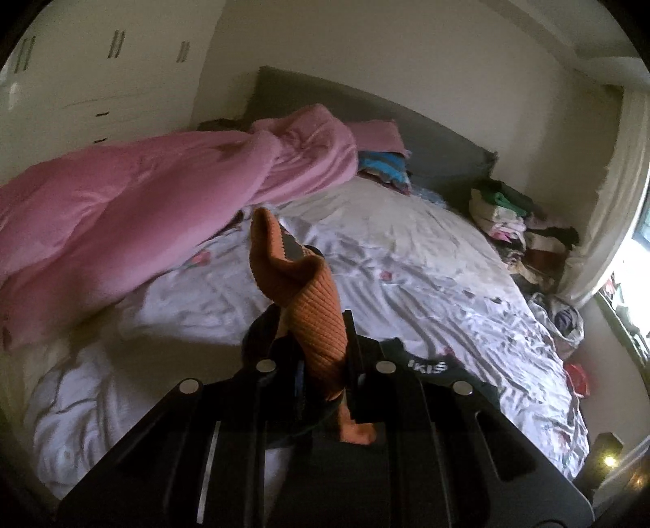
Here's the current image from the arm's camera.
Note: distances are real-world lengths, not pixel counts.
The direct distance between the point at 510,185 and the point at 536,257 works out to 3 feet.
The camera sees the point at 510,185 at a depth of 6 feet.
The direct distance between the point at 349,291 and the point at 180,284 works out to 1 foot.
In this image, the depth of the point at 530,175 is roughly 6 feet.
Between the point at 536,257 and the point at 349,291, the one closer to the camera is the point at 349,291.
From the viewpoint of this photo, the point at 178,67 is 5 feet away.
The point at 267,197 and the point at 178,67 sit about 7 feet from each other.
